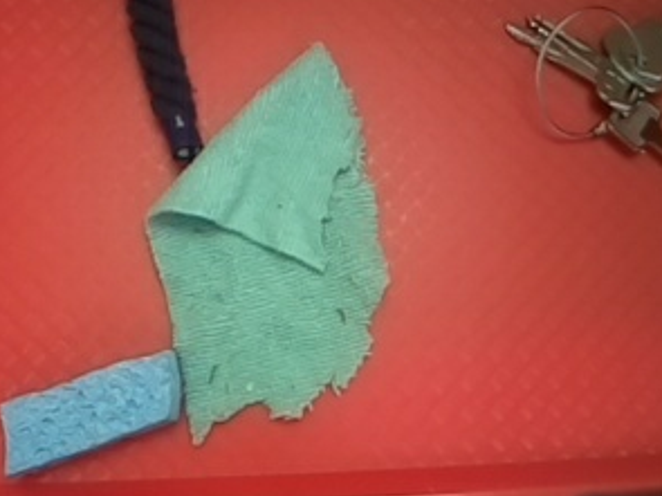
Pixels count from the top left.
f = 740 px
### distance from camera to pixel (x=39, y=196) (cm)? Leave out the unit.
28.8

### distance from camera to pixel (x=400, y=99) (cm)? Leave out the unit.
30.6

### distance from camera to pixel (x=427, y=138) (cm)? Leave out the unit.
30.4

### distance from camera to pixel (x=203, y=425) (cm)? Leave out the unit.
27.2

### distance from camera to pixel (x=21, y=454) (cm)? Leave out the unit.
25.5

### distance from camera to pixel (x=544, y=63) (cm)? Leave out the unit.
31.5

